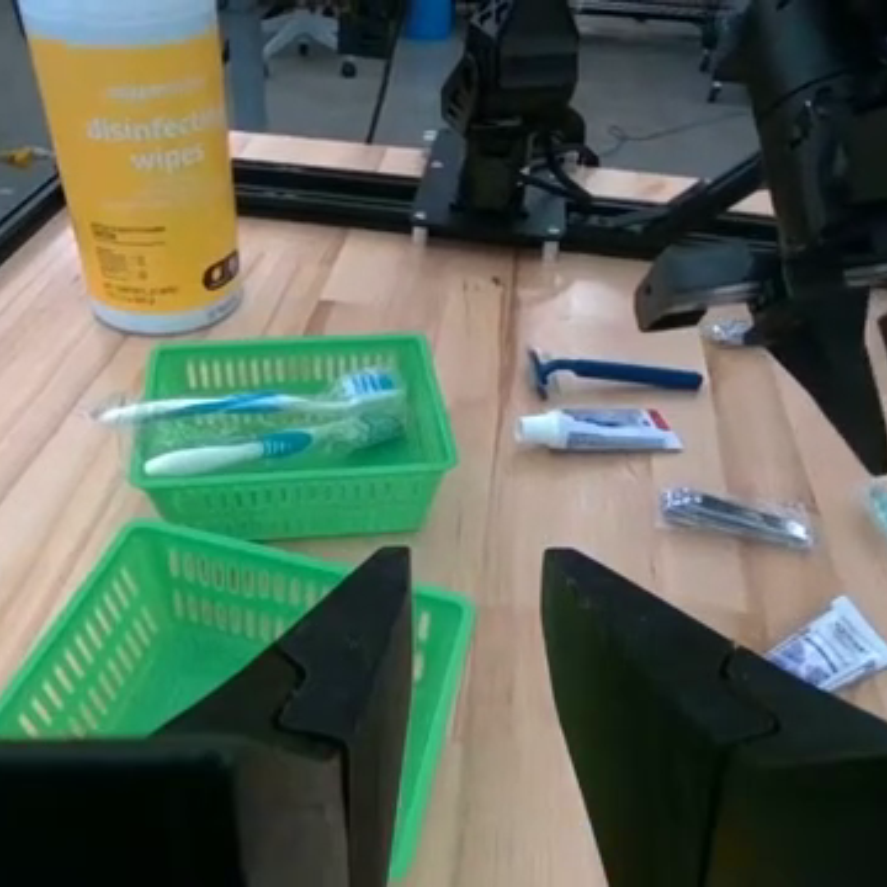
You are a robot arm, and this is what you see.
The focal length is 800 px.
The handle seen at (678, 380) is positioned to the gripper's right.
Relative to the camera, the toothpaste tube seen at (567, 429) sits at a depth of 46.2 cm.
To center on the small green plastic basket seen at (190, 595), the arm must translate left.
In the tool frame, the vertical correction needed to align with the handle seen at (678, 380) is 7.8 cm down.
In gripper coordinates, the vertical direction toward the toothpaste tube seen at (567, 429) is down.
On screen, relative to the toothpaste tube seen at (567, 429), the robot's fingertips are lower.
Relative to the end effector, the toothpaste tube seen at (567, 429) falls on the right.
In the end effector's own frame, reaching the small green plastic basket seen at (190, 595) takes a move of 10.7 cm left, 12.5 cm down and 21.4 cm forward.
